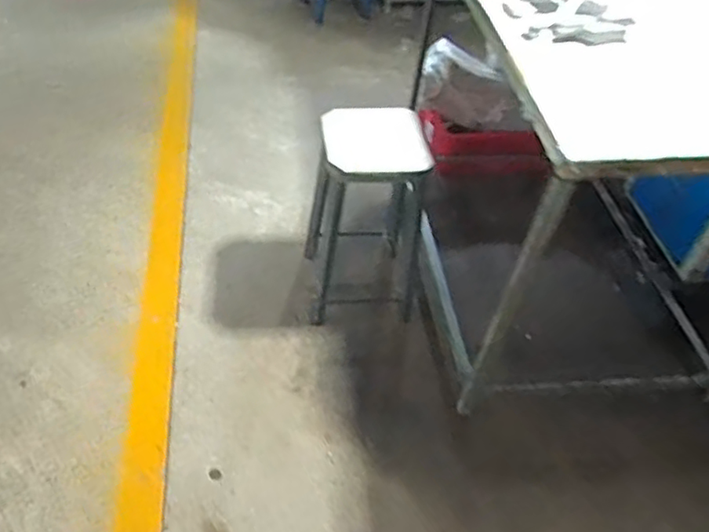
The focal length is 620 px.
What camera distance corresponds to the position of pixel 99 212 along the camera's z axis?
2095mm

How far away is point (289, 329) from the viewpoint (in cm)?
180.7

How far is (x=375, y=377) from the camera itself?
1.740 m

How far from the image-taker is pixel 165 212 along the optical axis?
7.038ft

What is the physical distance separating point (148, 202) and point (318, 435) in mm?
1122

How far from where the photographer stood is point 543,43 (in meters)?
1.368

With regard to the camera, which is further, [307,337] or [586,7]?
[307,337]

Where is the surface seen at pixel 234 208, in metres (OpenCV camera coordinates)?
(-0.432, -0.208, 2.191)

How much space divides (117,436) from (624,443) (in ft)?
4.067

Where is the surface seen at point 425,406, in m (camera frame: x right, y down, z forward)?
(0.188, 0.375, 1.661)

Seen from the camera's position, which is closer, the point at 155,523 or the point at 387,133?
the point at 155,523

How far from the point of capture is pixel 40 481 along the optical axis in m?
1.438

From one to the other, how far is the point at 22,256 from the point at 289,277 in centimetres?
86.9

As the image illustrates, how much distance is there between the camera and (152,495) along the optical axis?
4.705 feet

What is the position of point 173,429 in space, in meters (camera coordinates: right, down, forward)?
(-0.462, 0.418, 1.544)

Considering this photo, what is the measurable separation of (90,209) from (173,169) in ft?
1.211

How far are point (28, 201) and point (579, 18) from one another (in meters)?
1.854

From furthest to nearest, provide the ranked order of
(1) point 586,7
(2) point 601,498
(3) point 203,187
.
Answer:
(3) point 203,187 > (2) point 601,498 > (1) point 586,7

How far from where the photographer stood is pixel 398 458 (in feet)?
5.225

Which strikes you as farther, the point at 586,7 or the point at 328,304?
the point at 328,304

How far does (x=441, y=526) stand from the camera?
1.455m

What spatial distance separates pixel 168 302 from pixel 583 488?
1259mm

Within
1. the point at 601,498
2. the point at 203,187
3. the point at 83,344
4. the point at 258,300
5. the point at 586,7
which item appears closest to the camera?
the point at 586,7
